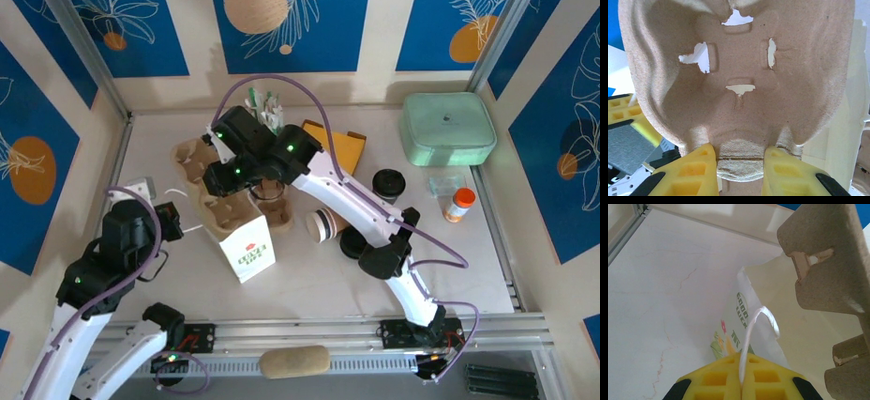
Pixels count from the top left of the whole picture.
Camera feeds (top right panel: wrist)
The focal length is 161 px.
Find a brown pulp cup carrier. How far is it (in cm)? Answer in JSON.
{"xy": [739, 73], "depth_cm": 10.8}
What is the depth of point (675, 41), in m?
0.09
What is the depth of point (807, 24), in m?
0.08
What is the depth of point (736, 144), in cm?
8.7
